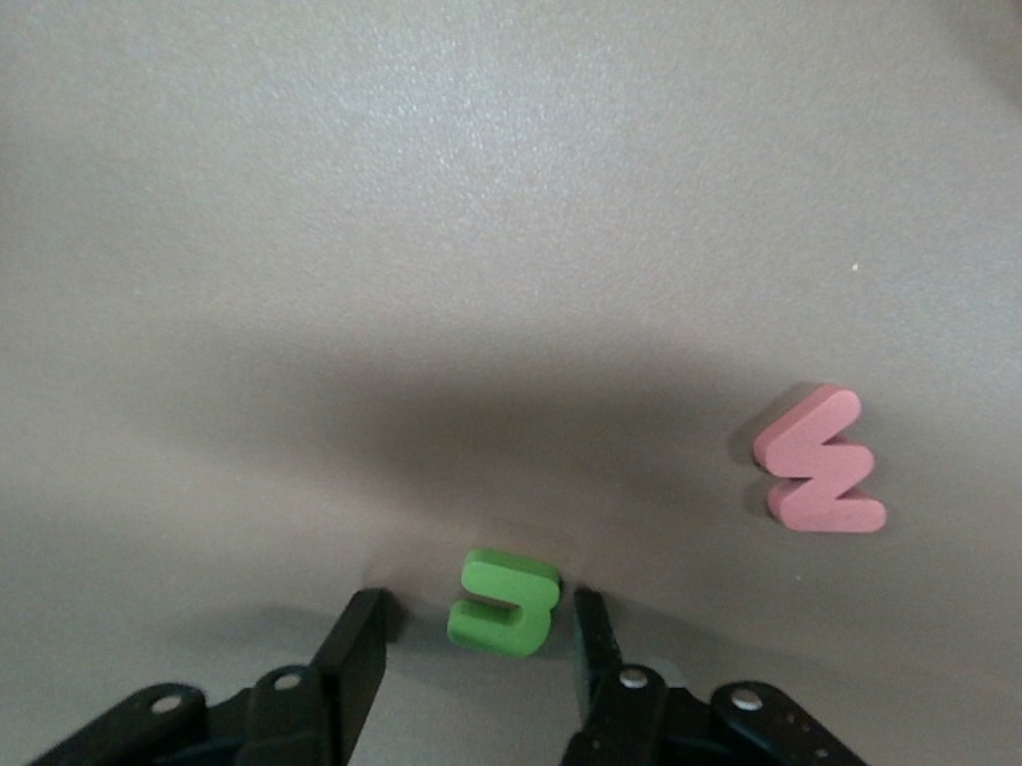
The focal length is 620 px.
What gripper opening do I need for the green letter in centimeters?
2.2 cm.
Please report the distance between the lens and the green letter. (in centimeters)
14.8 cm.
